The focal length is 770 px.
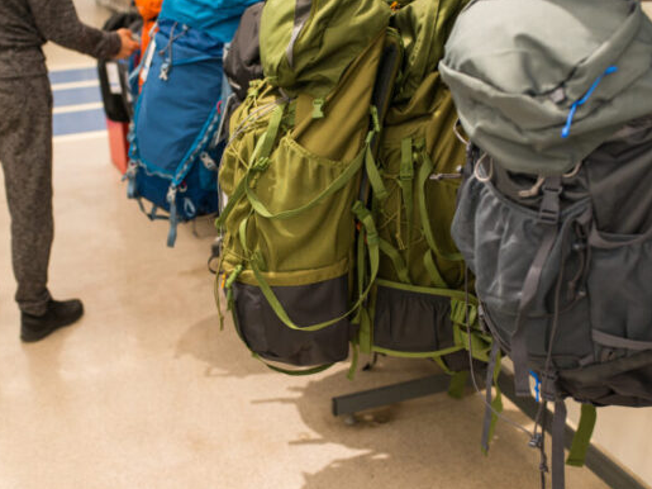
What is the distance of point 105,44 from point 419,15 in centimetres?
157

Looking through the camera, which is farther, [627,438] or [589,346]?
[627,438]

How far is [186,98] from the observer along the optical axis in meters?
2.63

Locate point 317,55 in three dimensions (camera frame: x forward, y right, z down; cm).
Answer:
(173, -2, -43)

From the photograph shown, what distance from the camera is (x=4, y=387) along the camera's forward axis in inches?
109

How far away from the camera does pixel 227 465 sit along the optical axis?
2392 millimetres

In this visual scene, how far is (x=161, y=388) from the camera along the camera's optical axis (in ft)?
9.07

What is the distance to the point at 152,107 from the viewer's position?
266 centimetres

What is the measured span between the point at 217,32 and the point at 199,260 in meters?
1.42

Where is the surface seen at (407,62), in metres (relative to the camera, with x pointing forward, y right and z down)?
(1.82, 0.19, -0.43)

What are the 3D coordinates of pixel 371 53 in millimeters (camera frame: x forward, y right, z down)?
(1772, 104, -438)

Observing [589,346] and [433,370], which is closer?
[589,346]

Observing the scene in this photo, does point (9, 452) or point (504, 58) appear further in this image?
point (9, 452)

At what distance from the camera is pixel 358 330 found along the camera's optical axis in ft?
6.79

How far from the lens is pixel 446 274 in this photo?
1.95m

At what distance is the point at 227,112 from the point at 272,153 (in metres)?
0.58

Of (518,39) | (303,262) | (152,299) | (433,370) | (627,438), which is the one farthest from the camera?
(152,299)

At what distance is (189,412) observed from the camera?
104 inches

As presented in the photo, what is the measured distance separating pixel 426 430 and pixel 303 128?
3.98 ft

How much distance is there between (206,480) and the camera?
2331 millimetres

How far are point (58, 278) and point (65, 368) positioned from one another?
0.78 m

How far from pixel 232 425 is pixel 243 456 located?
0.53 feet

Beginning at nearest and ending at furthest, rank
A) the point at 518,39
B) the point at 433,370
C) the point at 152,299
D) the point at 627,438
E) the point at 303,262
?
the point at 518,39 < the point at 303,262 < the point at 627,438 < the point at 433,370 < the point at 152,299
